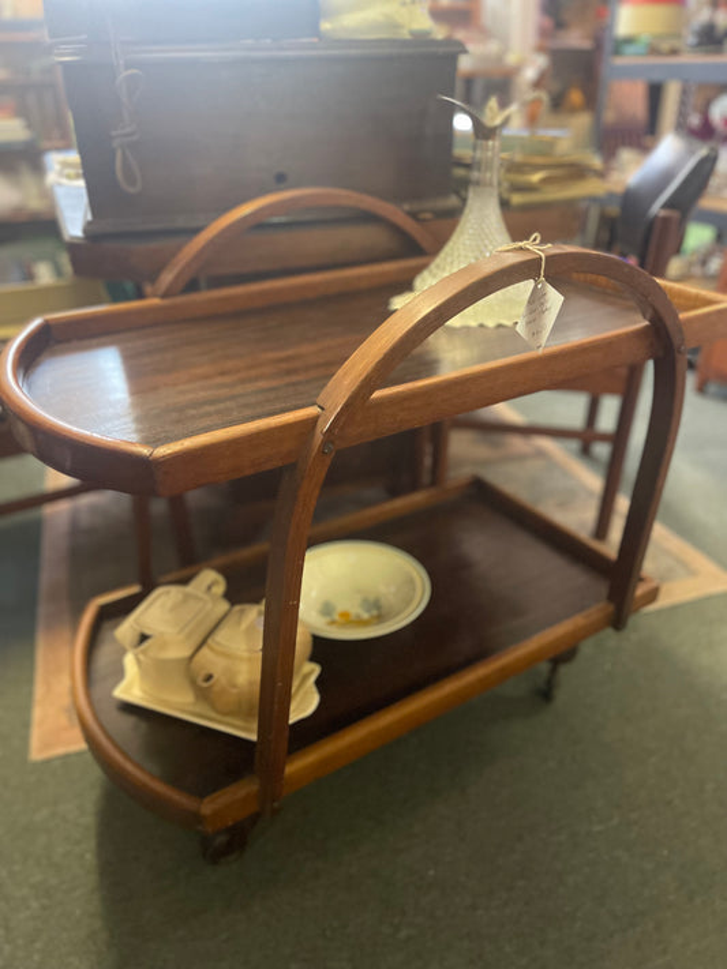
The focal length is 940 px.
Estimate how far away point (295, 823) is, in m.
1.022
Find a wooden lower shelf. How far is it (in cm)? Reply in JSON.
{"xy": [370, 680], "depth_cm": 96.8}
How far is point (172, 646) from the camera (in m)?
0.924
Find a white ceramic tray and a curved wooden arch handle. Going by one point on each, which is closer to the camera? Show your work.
White ceramic tray: at (212, 716), depth ≈ 92.3 cm
Curved wooden arch handle: at (359, 394), depth ≈ 69.8 cm
Comparison: 69.8 < 92.3
Closer: curved wooden arch handle
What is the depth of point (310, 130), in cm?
106.0
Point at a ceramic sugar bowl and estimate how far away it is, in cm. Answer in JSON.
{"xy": [172, 634], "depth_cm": 92.6}
